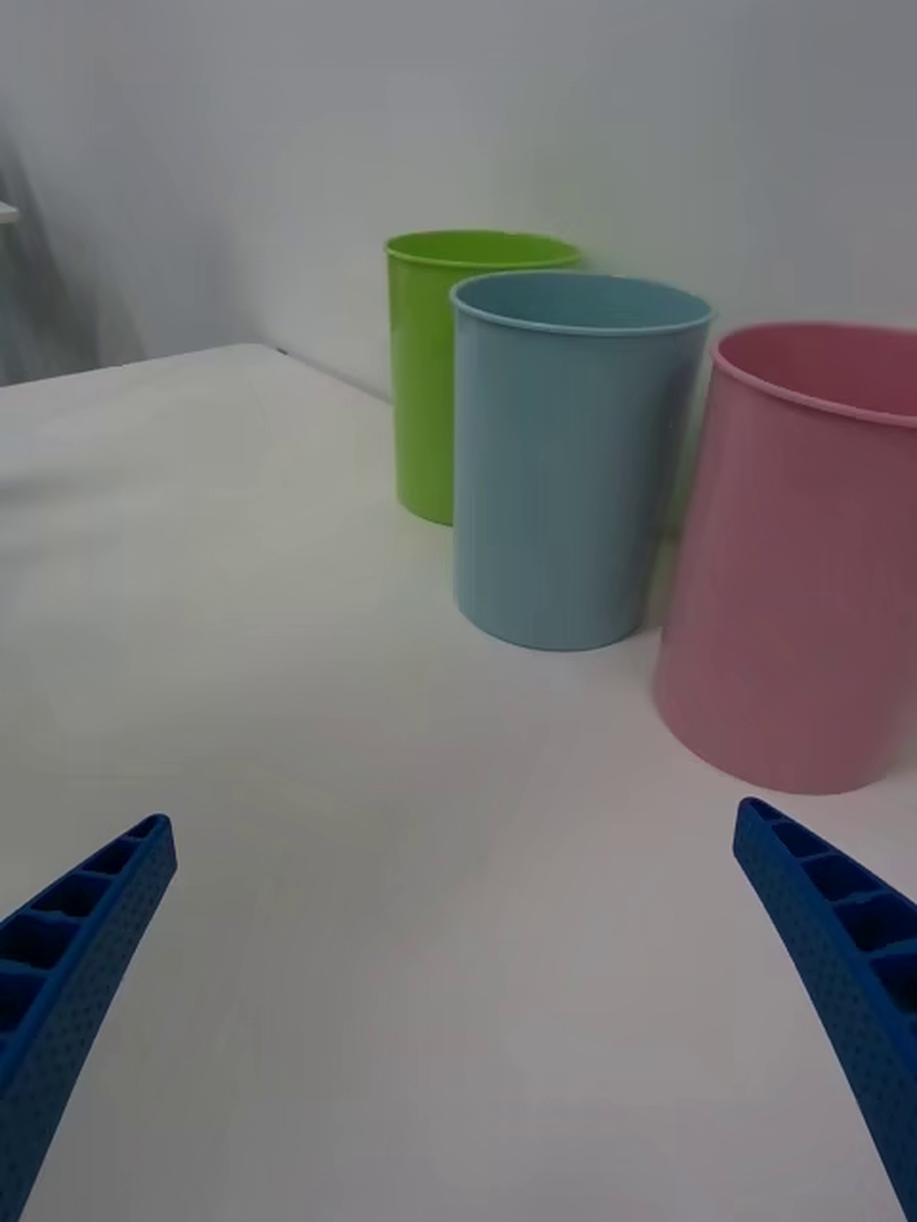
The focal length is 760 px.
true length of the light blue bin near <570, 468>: 27 cm
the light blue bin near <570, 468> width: 15 cm
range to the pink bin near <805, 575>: 36 cm
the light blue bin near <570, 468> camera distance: 46 cm
